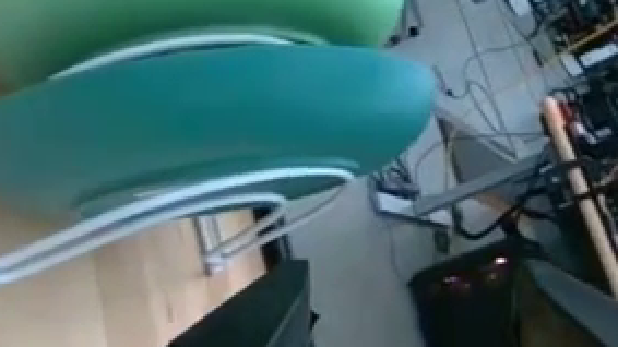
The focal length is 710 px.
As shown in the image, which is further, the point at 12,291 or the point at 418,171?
the point at 418,171

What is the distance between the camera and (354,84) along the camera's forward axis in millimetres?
305

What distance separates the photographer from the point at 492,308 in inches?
99.13

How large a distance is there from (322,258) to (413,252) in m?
0.719

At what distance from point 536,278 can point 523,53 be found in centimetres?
491.2

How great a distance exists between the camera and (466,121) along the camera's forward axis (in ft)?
13.192

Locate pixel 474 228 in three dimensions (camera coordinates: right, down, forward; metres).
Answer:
(0.799, 0.261, 3.355)

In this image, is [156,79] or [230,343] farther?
[156,79]

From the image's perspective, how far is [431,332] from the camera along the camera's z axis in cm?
264.9

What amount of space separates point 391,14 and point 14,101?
0.615 ft

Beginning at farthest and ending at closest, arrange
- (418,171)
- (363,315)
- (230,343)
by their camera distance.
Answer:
(418,171) > (363,315) > (230,343)

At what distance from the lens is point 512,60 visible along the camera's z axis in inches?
184.01

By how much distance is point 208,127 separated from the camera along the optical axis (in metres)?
0.287

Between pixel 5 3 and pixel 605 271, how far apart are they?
219.8 centimetres

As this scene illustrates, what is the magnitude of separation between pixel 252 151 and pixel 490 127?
13.418ft

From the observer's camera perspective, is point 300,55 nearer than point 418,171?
Yes

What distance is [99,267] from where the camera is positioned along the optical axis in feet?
1.501

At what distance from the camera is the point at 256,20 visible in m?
0.328

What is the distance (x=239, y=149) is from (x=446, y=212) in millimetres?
3047

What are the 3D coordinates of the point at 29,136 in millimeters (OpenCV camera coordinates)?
(-114, -15, 293)

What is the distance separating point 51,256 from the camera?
1.114 feet

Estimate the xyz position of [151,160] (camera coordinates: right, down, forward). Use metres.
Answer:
(-0.065, -0.006, 0.297)

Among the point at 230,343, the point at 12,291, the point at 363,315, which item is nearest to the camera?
the point at 230,343
